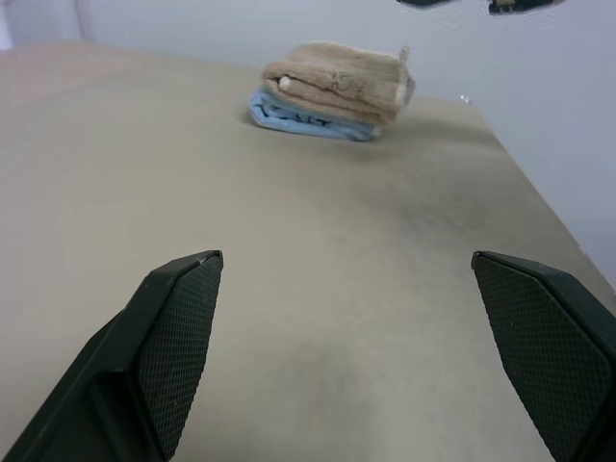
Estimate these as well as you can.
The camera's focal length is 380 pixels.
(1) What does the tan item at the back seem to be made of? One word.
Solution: Fabric
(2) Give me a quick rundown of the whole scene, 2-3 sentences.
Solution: Two black gripper fingers are in the foreground over a plain beige surface. Toward the back there's a small folded stack, tan on top and light blue underneath, near a pale wall. Part of something dark is cut off at the top right edge.
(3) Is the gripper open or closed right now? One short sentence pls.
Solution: The gripper is open, with a wide gap between its two fingers.
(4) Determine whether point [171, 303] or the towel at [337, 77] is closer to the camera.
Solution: point [171, 303]
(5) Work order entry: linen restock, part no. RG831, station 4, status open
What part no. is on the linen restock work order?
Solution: Part no. RG831
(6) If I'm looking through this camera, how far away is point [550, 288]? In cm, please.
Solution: about 7.3 centimetres
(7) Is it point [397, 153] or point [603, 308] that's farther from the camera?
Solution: point [397, 153]
